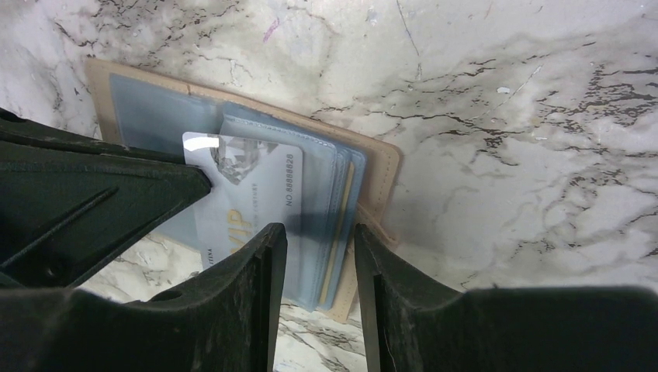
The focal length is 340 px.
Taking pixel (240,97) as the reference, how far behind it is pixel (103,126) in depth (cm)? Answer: 4.9 centimetres
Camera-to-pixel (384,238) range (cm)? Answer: 15.5 centimetres
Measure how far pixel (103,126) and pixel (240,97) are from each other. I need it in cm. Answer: 10.9 centimetres
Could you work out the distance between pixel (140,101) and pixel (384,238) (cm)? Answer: 14.5 centimetres
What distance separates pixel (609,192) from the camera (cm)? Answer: 11.1 centimetres
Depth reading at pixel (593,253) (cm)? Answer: 12.1 centimetres
